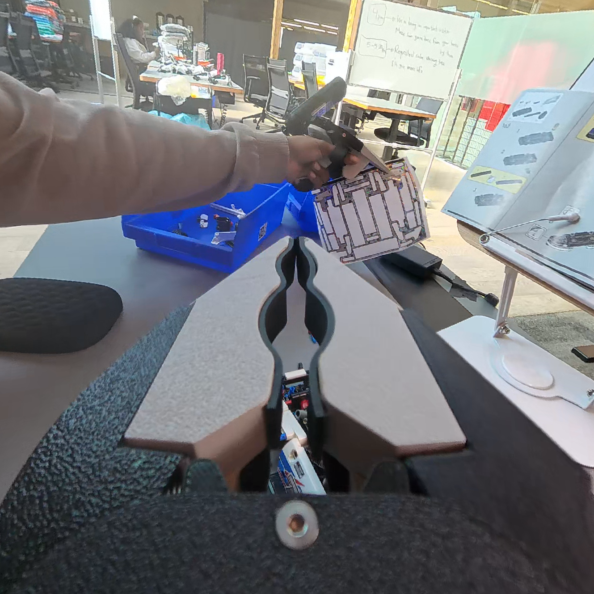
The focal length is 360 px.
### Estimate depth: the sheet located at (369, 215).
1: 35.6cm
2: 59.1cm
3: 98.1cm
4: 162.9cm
2

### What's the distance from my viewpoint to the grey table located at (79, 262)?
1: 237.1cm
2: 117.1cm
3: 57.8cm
3

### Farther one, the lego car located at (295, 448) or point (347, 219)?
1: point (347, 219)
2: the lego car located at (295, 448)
1

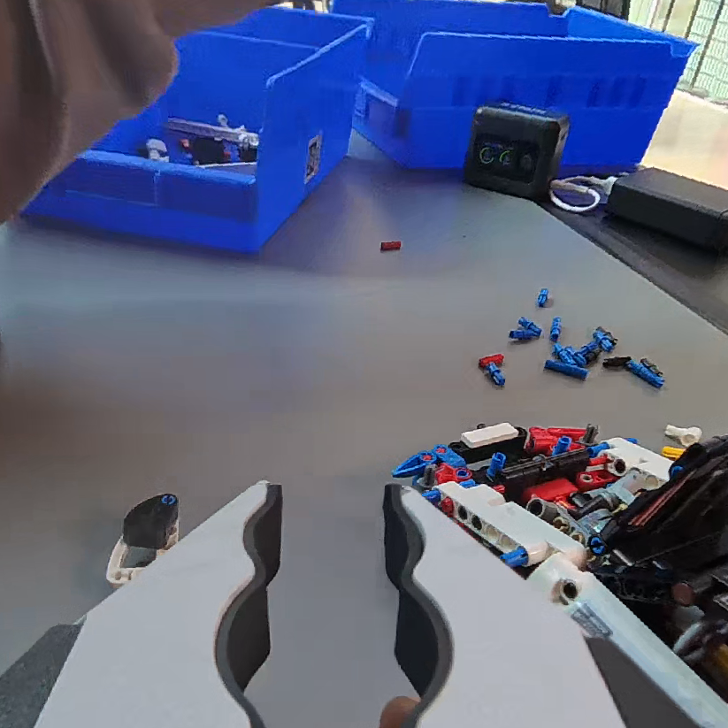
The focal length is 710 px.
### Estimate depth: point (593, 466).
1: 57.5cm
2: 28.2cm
2

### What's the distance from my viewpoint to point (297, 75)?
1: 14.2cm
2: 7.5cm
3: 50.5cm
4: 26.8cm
3

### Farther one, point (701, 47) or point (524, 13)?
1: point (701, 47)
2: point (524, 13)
1

